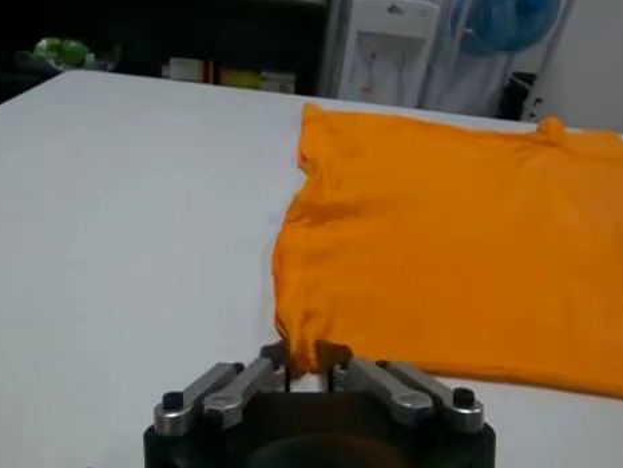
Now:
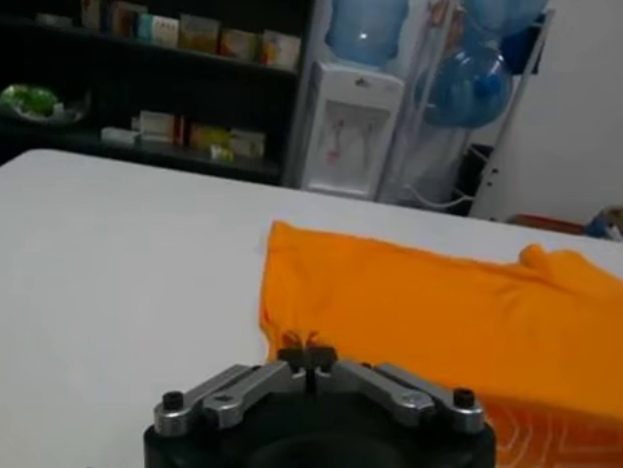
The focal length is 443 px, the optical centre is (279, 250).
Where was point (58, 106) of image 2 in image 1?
[89, 56]
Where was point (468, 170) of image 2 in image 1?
[510, 102]
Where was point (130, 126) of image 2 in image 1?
[160, 74]
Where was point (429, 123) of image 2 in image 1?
[467, 53]
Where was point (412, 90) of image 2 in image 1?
[448, 13]
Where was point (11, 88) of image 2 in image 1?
[44, 41]
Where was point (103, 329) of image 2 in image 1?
[151, 199]
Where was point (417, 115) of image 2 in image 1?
[454, 42]
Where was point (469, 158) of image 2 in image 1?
[511, 89]
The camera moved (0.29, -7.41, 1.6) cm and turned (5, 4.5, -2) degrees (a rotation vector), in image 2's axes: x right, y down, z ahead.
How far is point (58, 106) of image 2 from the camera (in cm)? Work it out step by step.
In image 1: (89, 56)
Lens distortion: small
Corrected for the turn = (89, 56) rotated by (-5, -4.5, 2) degrees = (60, 87)
Shift in y = 87 - 106 = -19 px
Pixels from centre = 87 - 250 = -163 px
Depth = (focal length × move down - pixels from centre × move ahead) / shift = (443 × (-7.41) - (-163) × 1.6) / (-19) = (-3282.63 - (-260.8)) / (-19) = -3021.83 / (-19) = 159.0 cm
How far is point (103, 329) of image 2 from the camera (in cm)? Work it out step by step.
In image 1: (151, 199)
Lens distortion: small
Corrected for the turn = (151, 199) rotated by (-5, -4.5, 2) degrees = (115, 232)
Shift in y = 232 - 329 = -97 px
Pixels from centre = 232 - 250 = -18 px
Depth = (focal length × move down - pixels from centre × move ahead) / shift = (443 × (-7.41) - (-18) × 1.6) / (-97) = (-3282.63 - (-28.8)) / (-97) = -3253.83 / (-97) = 33.5 cm
